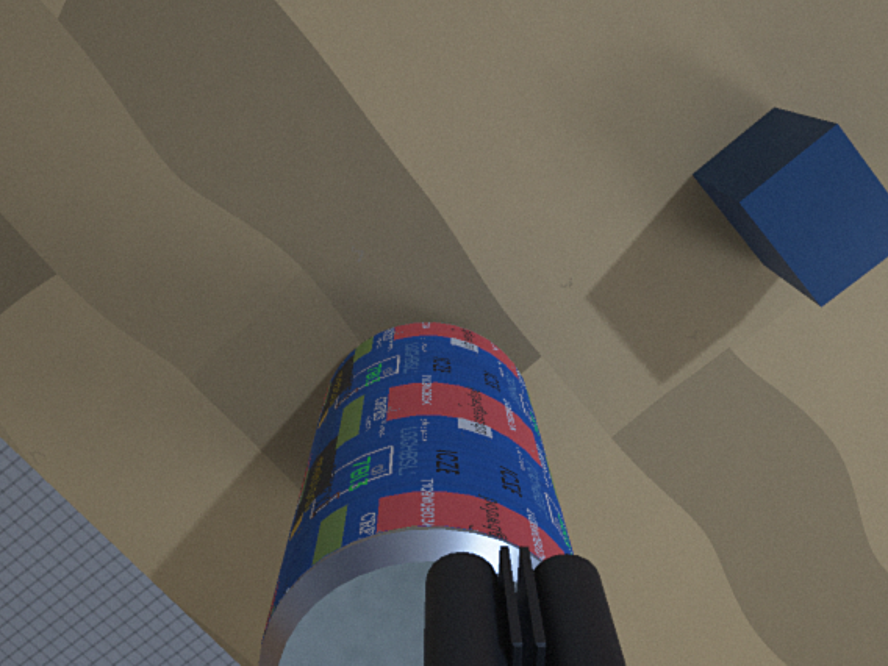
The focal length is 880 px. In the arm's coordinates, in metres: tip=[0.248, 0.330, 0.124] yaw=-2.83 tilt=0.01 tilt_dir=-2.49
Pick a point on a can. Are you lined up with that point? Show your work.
Can: pixel (407, 494)
Going straight down, the gripper lands at: (454, 228)
Error right in the image ~ -0.012 m
Error up in the image ~ -0.029 m
Image right, in the arm's axes = (cos(yaw), sin(yaw)) = (cos(-2.83), sin(-2.83)) = (-0.952, -0.307)
Image up, in the arm's axes = (-sin(yaw), cos(yaw)) = (0.307, -0.952)
Move = error right * image right + error up * image up = -0.012 * (-0.952, -0.307) + (-0.029) * (0.307, -0.952) = (0.003, 0.031) m
New position = tip + move = (0.248, 0.330) + (0.003, 0.031) = (0.251, 0.361) m
Length of the move = sqrt(0.003**2 + 0.031**2) = 0.031 m
Lined up (within 0.02 m)? 0.031 >= 0.02, so no
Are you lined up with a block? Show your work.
Block: pixel (805, 202)
Going straight down, the gripper lands at: (454, 228)
Error right in the image ~ 0.087 m
Error up in the image ~ 0.018 m
Image right, in the arm's axes = (cos(yaw), sin(yaw)) = (cos(-2.83), sin(-2.83)) = (-0.952, -0.307)
Image up, in the arm's axes = (-sin(yaw), cos(yaw)) = (0.307, -0.952)
Move = error right * image right + error up * image up = 0.087 * (-0.952, -0.307) + 0.018 * (0.307, -0.952) = (-0.077, -0.044) m
New position = tip + move = (0.248, 0.330) + (-0.077, -0.044) = (0.171, 0.286) m
Length of the move = sqrt((-0.077)**2 + (-0.044)**2) = 0.089 m
Lined up (within 0.02 m)? 0.089 >= 0.02, so no
